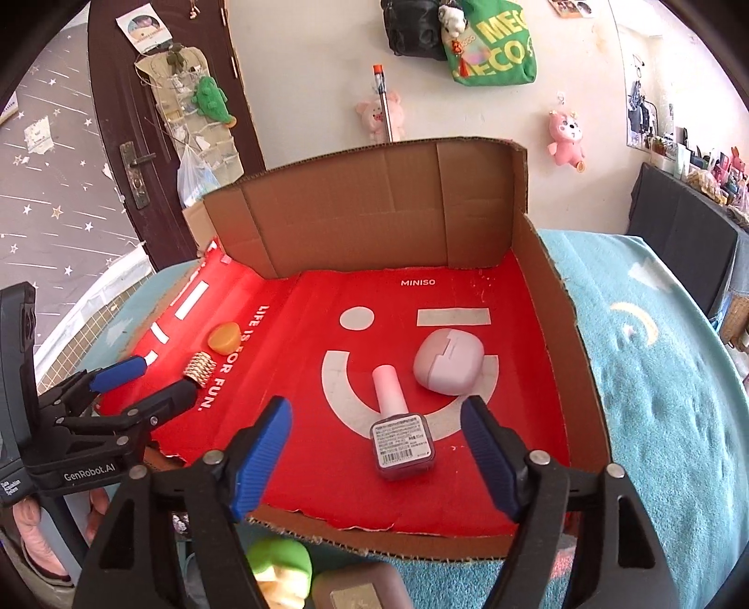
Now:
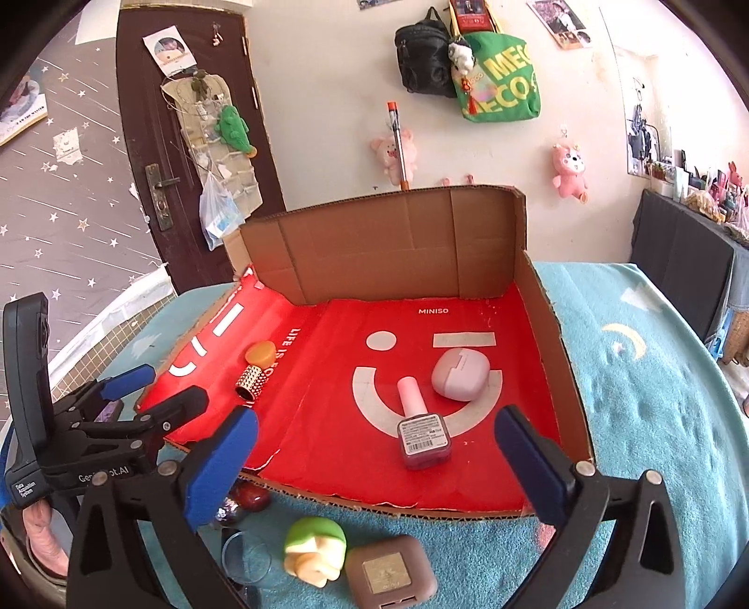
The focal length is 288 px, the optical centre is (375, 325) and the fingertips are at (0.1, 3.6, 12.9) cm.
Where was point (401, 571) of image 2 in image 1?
[373, 604]
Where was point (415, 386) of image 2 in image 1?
[394, 376]
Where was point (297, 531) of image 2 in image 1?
[255, 554]
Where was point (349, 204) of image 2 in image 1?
[319, 162]
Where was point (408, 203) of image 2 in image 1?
[387, 159]
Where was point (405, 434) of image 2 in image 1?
[379, 441]
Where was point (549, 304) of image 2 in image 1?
[558, 276]
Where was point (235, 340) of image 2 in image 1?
[198, 323]
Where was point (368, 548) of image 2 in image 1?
[337, 575]
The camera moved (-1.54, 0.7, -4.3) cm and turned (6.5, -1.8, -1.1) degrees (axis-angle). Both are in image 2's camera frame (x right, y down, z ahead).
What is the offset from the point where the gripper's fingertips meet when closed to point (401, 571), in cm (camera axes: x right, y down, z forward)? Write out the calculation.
Match in image 1: (373, 604)
Lens distortion: too large to triangulate
Depth ≈ 11.6 cm
Right of the camera ≈ 1.4 cm
Down from the camera ≈ 13.8 cm
From the fingertips = (right, down, depth) - fingertips = (1.4, 13.8, 11.6) - (0.1, 3.6, 12.9) = (1.3, 10.2, -1.3) cm
If I closed now, would that point be between the fingertips? no
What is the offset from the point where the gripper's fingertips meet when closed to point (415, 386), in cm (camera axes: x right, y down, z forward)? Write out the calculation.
Match in image 1: (394, 376)
Lens distortion: small
Without the rotation = (394, 376) rotated by (-6.5, 1.8, 1.1) degrees = (402, 411)
Disparity in y = 411 - 386 = 25 px
Pixels from centre = 411 - 325 = 86 px
Depth = (focal length * move down - pixels from centre * move ahead) / disparity = (288 * 0.7 - 86 * (-4.3)) / 25 = (201.6 - (-369.8)) / 25 = 571.4 / 25 = 22.9 cm
Right of the camera ≈ 3.3 cm
Down from the camera ≈ 5.0 cm
From the fingertips = (right, down, depth) - fingertips = (3.3, 5.0, 22.9) - (0.1, 3.6, 12.9) = (3.2, 1.4, 10.0) cm
If I closed now, would that point be between the fingertips? no
